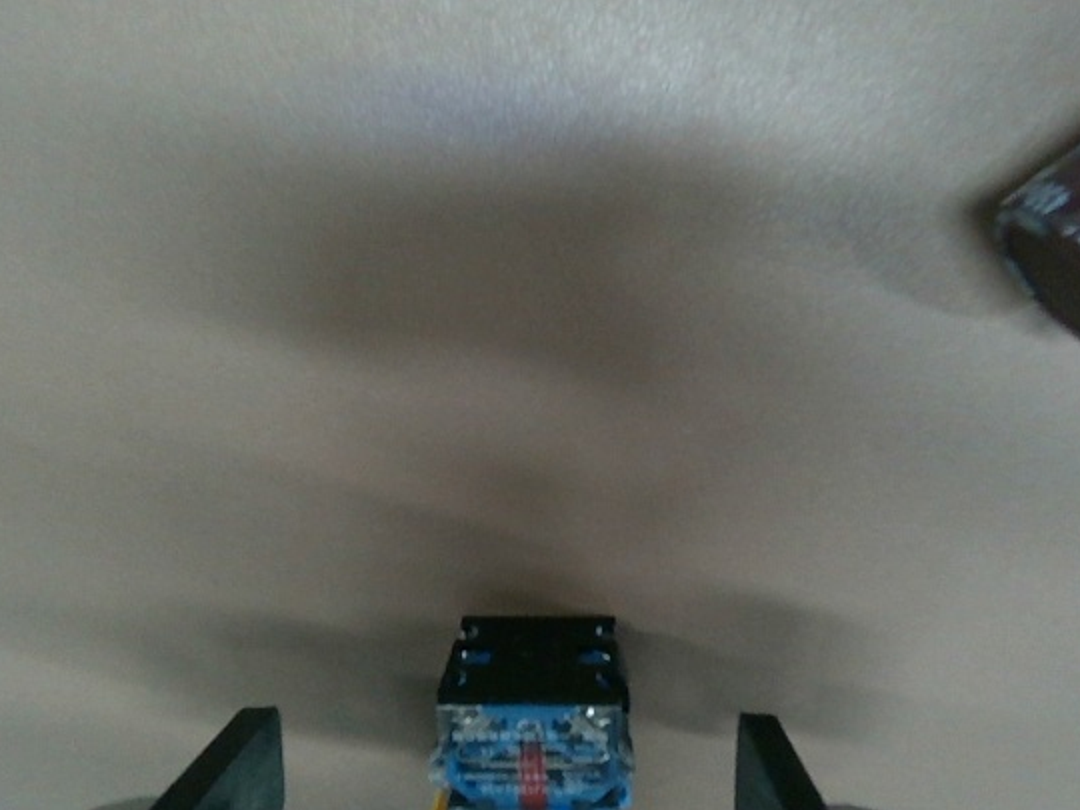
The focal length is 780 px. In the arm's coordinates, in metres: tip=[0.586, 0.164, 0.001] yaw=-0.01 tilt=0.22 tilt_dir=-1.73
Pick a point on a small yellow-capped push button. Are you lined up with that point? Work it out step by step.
Small yellow-capped push button: pixel (525, 737)
Where the gripper would land: (516, 730)
Offset right in the image: about 0.004 m
Offset up in the image: about 0.017 m
Image right, in the arm's axes = (cos(yaw), sin(yaw)) = (cos(-0.01), sin(-0.01)) = (1.000, -0.010)
Image up, in the arm's axes = (-sin(yaw), cos(yaw)) = (0.010, 1.000)
Move = offset right * image right + offset up * image up = 0.004 * (1.000, -0.010) + 0.017 * (0.010, 1.000) = (0.004, 0.017) m
Target = tip + move = (0.586, 0.164) + (0.004, 0.017) = (0.590, 0.181) m
Distance to move = sqrt(0.004^2 + 0.017^2) = 0.017 m
Lined up (within 0.02 m)? 0.017 < 0.02, so yes
